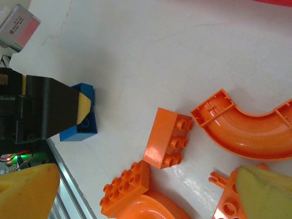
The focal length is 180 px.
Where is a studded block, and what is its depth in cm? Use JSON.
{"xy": [125, 187], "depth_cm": 17.0}
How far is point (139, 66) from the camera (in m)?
0.210
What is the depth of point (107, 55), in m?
0.248
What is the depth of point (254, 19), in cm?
14.5
